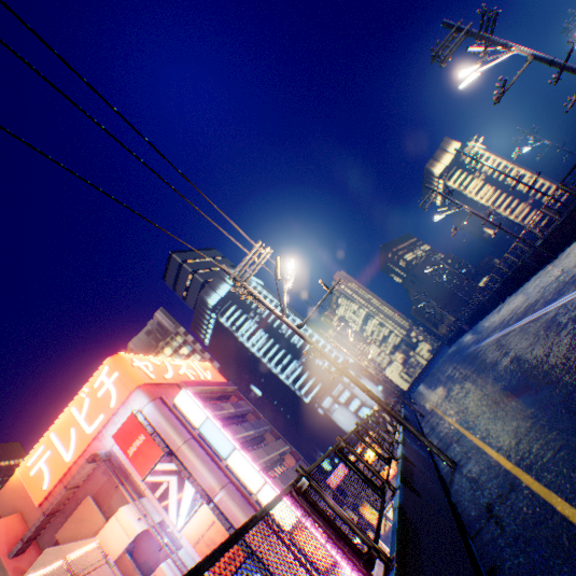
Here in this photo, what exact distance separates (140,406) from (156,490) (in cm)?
654

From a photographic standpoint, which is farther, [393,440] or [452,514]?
[393,440]

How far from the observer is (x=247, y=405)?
4042 cm

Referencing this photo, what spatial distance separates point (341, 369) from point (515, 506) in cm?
600

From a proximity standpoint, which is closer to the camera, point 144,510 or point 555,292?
point 555,292

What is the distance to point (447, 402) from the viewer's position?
1835cm

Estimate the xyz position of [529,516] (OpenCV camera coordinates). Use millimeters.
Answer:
(3322, 3152, 4410)

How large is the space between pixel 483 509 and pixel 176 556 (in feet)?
82.0

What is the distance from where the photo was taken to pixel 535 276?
24.1 m

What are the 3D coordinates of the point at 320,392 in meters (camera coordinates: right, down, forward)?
(7.42, 23.71, 76.06)

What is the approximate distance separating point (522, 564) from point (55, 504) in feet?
106

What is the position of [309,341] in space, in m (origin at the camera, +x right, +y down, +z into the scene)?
(0.73, 1.80, 11.16)

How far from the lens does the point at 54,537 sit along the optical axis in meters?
27.6

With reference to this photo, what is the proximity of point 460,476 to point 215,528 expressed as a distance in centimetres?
2106

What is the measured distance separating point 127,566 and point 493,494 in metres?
28.0

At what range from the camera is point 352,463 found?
5.93m

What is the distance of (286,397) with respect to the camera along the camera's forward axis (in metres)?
78.1

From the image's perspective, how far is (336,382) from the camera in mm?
75511

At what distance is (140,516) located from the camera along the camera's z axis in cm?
2401

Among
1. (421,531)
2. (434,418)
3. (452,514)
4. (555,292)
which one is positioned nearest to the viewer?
(421,531)

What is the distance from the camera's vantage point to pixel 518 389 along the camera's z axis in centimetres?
883

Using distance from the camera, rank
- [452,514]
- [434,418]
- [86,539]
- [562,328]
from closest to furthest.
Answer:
[452,514] → [562,328] → [434,418] → [86,539]

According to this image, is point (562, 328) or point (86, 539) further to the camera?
point (86, 539)
